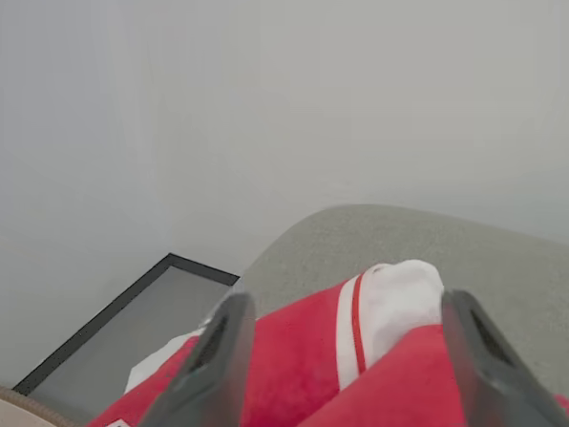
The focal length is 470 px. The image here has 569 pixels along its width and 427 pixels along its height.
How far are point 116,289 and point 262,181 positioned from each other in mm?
326

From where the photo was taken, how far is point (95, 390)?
2.339 feet

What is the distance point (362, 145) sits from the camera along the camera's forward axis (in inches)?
22.22

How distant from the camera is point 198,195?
764 millimetres

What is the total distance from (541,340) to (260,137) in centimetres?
44.8

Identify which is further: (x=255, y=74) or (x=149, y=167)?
(x=149, y=167)

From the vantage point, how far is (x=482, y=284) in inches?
12.90

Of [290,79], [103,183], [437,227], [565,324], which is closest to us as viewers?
[565,324]

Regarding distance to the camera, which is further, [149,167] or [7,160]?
[149,167]

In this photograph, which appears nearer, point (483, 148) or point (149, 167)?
point (483, 148)

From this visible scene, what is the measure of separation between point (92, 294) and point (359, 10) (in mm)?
576

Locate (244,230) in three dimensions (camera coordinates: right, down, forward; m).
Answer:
(-0.062, 0.028, 0.755)

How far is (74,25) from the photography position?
1.993ft

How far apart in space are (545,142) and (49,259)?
2.100ft

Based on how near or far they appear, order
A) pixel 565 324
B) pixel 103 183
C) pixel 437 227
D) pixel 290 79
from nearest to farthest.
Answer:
pixel 565 324
pixel 437 227
pixel 290 79
pixel 103 183

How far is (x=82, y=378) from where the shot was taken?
2.407 ft

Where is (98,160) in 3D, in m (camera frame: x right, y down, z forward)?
(-0.259, -0.073, 0.701)

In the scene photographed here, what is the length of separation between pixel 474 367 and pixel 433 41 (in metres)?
0.454

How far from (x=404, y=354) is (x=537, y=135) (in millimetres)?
379

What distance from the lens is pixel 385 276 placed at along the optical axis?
21.5 cm

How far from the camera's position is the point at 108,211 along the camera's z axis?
744 millimetres

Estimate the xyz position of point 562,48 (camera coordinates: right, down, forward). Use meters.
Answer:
(0.257, -0.155, 0.409)

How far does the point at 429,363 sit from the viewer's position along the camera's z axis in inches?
6.51
